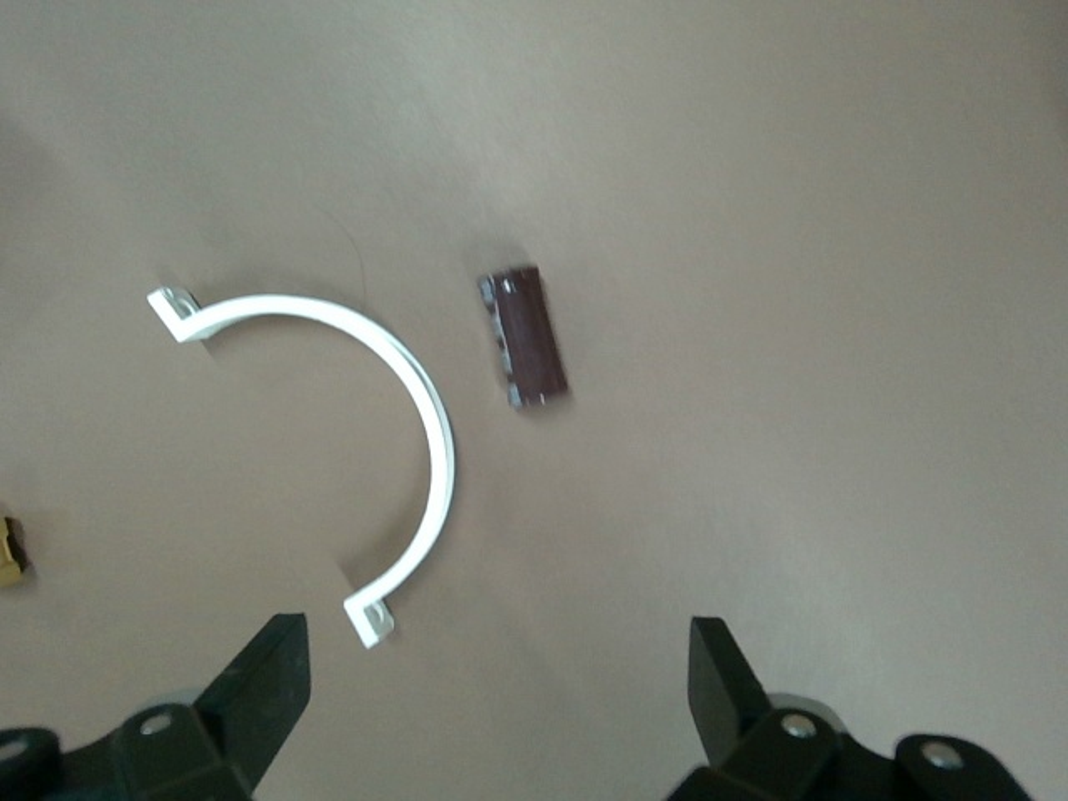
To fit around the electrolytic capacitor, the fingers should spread 26 mm.
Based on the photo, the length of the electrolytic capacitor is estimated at 64 mm.
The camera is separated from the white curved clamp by 305 mm.
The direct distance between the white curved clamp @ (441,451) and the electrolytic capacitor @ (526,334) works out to 68 mm.
